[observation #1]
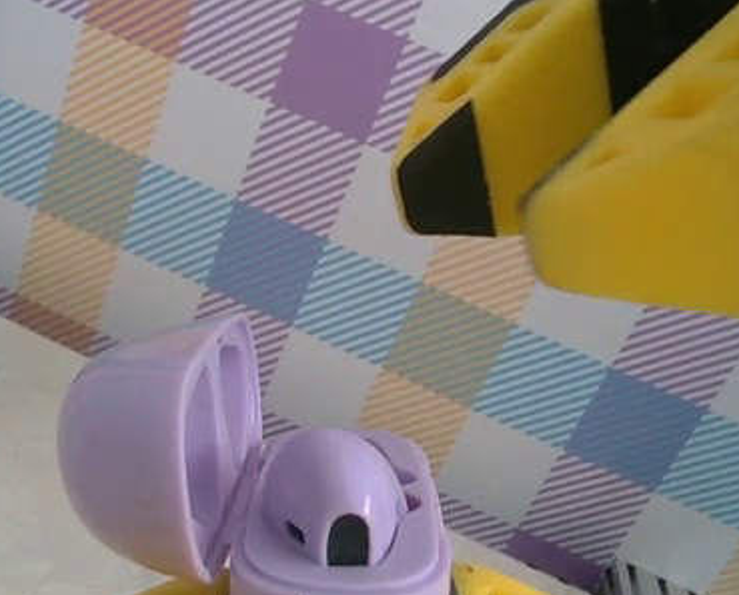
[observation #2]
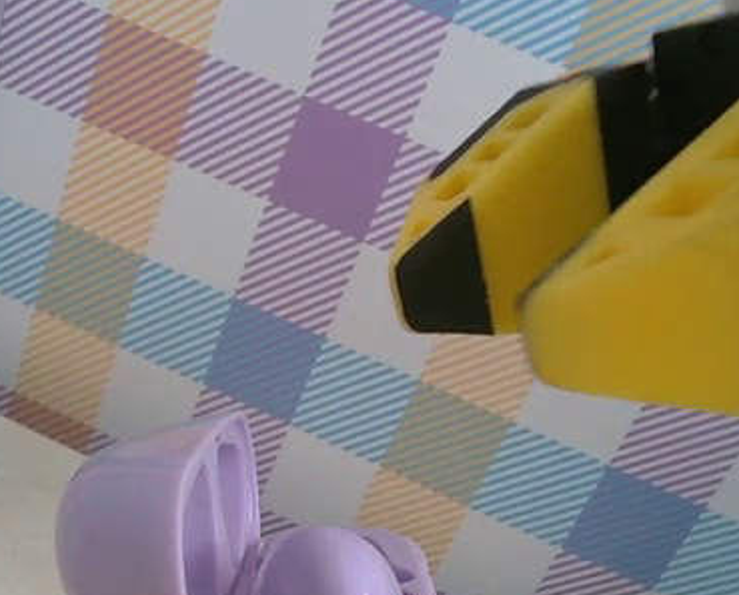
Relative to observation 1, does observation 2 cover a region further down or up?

Up.

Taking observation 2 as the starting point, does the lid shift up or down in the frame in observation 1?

Up.

